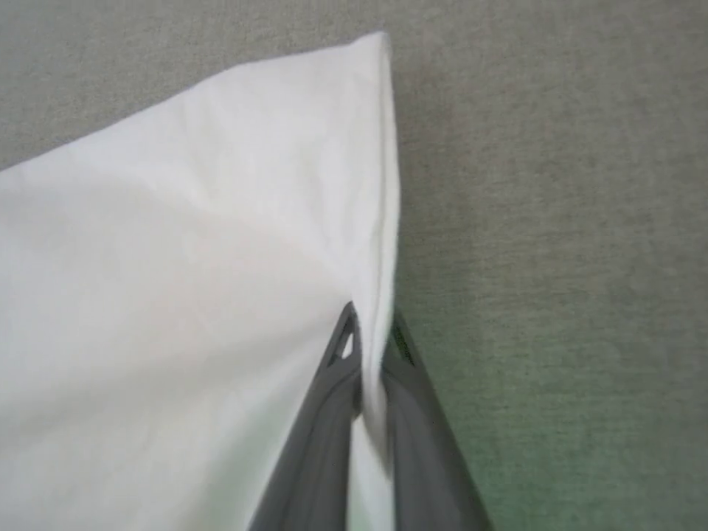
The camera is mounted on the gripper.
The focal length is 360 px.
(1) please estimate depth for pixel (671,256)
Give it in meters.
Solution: Roughly 0.086 meters.
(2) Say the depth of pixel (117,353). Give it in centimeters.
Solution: Roughly 13.1 centimeters.
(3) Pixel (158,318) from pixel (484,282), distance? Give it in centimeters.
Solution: Roughly 10.9 centimeters.
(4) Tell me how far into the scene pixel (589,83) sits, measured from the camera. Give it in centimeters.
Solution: Roughly 10.0 centimeters.
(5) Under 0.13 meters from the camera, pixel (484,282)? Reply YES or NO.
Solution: YES.
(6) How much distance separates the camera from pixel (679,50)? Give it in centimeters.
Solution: Roughly 9.7 centimeters.
